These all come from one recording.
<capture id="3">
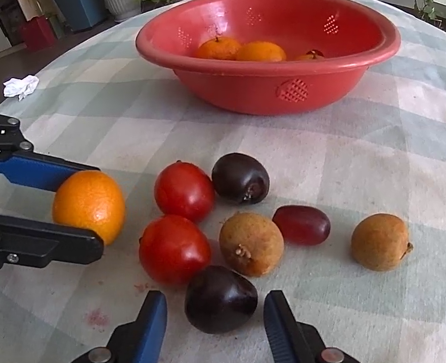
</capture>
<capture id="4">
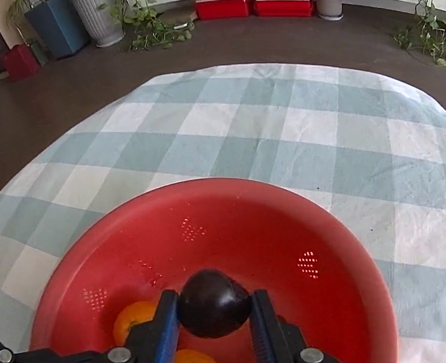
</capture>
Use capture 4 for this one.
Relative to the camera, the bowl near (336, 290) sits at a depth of 14 cm.
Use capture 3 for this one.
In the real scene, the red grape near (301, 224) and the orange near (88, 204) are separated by 10 cm, point to point.
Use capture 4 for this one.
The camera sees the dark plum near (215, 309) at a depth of 10 cm.
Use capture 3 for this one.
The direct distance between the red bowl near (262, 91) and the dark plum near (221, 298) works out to 12 cm.
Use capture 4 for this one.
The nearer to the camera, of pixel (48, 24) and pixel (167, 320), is pixel (167, 320).
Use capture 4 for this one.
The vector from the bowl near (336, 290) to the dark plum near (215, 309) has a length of 8 cm.
